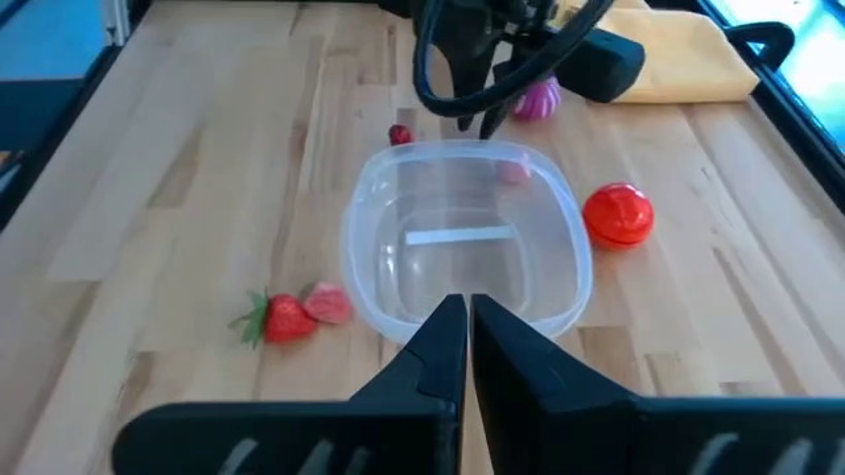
Input: Give me the depth of the strawberry seen at (326, 304).
(A) 11.9 in (B) 7.5 in
Output: (A) 11.9 in
Input: Tell me if the strawberry seen at (326, 304) would slide into a 2 in opening without touching the sides.
(A) No (B) Yes
Output: (B) Yes
